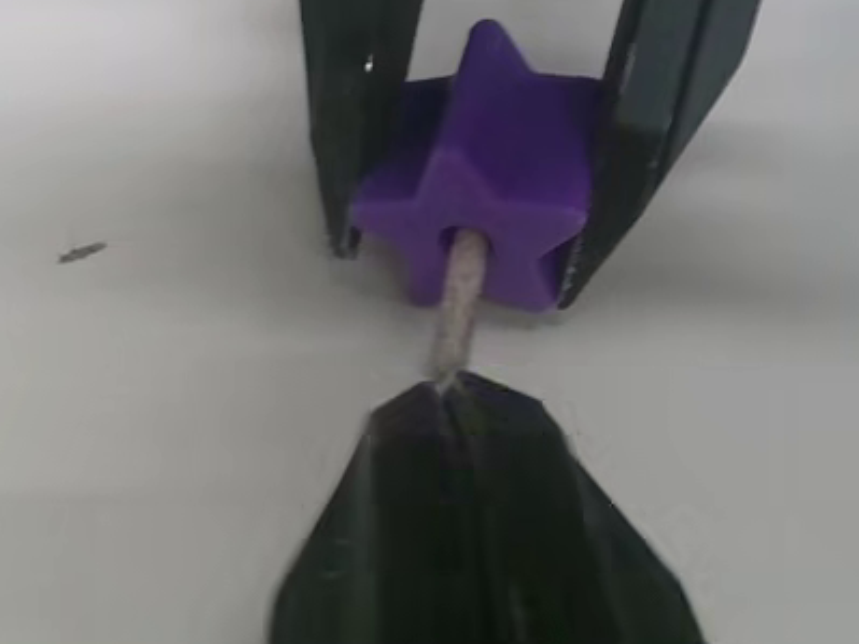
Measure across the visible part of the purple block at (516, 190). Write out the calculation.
Actual span ≈ 2.8 cm
Edge pixels: (399, 135), (586, 223)
Span in pixels = √((586 − 399)² + (223 − 135)²) = 207 px
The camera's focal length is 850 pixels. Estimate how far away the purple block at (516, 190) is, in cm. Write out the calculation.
Depth = focal length × actual span ÷ span in pixels = 850 × 2.8 ÷ 207 = 11.5 cm
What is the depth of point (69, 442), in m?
0.12
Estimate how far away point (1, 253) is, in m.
0.14
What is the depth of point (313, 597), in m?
0.07
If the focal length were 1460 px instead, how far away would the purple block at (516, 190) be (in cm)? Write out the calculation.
Depth = focal length × actual span ÷ span in pixels = 1460 × 2.8 ÷ 207 = 19.7 cm
